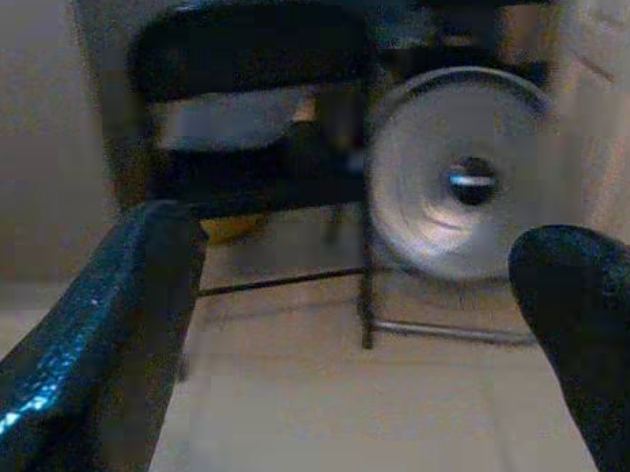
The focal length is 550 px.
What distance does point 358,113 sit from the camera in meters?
0.962

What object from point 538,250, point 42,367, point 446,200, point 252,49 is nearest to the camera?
point 42,367

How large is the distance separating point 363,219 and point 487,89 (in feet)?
1.126

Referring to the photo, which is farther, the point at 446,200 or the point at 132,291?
the point at 446,200

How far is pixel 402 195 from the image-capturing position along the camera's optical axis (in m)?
1.050

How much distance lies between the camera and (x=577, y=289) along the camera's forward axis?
8.4 cm

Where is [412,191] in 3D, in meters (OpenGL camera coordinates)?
(0.187, 0.086, -1.048)

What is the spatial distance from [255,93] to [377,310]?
21.62 inches

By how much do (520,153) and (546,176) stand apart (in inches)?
2.54

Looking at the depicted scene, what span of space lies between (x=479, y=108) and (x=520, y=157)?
0.393 feet

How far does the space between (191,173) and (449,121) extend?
49.3cm

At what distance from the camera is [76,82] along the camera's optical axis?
923mm

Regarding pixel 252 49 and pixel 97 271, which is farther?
pixel 252 49

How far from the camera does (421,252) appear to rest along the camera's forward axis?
1.060 meters

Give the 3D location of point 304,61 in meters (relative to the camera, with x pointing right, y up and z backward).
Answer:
(-0.017, 0.277, -0.861)

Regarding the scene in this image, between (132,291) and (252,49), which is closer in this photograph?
(132,291)

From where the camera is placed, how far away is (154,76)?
0.829 metres

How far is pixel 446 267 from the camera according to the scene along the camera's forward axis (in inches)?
41.72

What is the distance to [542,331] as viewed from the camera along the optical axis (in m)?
0.103

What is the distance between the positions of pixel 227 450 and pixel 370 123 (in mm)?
607

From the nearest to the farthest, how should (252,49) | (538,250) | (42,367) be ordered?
1. (42,367)
2. (538,250)
3. (252,49)

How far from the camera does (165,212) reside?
0.093 m

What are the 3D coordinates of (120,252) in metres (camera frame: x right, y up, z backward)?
(-0.027, -0.002, -0.078)
